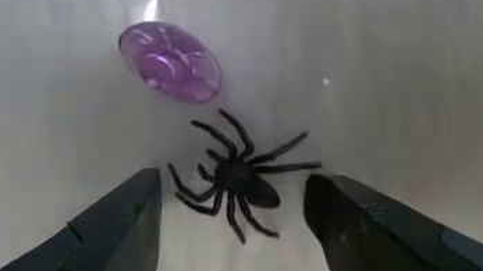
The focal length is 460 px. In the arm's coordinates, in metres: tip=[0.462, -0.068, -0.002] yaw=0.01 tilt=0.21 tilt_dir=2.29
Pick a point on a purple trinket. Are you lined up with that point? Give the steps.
Purple trinket: pixel (170, 63)
Where the gripper would land: (250, 194)
Gap right in the picture ≈ -0.018 m
Gap up in the picture ≈ 0.031 m
Picture right, in the arm's axes = (cos(yaw), sin(yaw)) = (cos(0.01), sin(0.01)) = (1.000, 0.010)
Picture up, in the arm's axes = (-sin(yaw), cos(yaw)) = (-0.010, 1.000)
Move = gap right * picture right + gap up * picture up = -0.018 * (1.000, 0.010) + 0.031 * (-0.010, 1.000) = (-0.018, 0.031) m
Target = tip + move = (0.462, -0.068) + (-0.018, 0.031) = (0.444, -0.037) m
Distance to move = sqrt((-0.018)^2 + 0.031^2) = 0.036 m
Lined up (within 0.02 m)? 0.036 >= 0.02, so no
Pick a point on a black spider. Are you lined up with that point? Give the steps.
Black spider: pixel (235, 182)
Where the gripper would land: (250, 194)
Gap right in the picture ≈ -0.003 m
Gap up in the picture ≈ 0.004 m
Picture right, in the arm's axes = (cos(yaw), sin(yaw)) = (cos(0.01), sin(0.01)) = (1.000, 0.010)
Picture up, in the arm's axes = (-sin(yaw), cos(yaw)) = (-0.010, 1.000)
Move = gap right * picture right + gap up * picture up = -0.003 * (1.000, 0.010) + 0.004 * (-0.010, 1.000) = (-0.003, 0.004) m
Target = tip + move = (0.462, -0.068) + (-0.003, 0.004) = (0.459, -0.064) m
Distance to move = sqrt((-0.003)^2 + 0.004^2) = 0.005 m
Lined up (within 0.02 m)? 0.005 < 0.02, so yes
